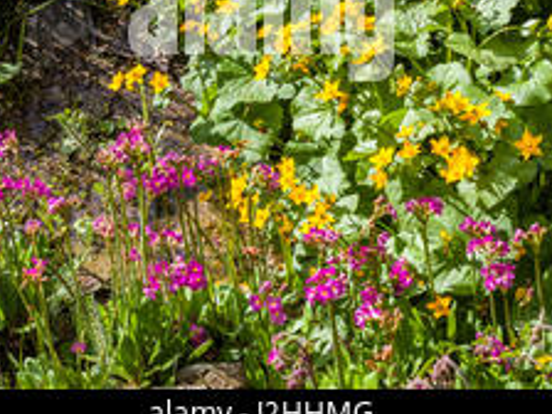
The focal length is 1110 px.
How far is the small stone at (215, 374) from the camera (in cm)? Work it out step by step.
Edges: (176, 378), (244, 378)
True size ≈ 15.2 cm
Size in pixels = 244 − 176 = 68 px
Distance from the camera = focal length × true size ÷ size in pixels = 1110 × 15.2 ÷ 68 = 248.1 cm
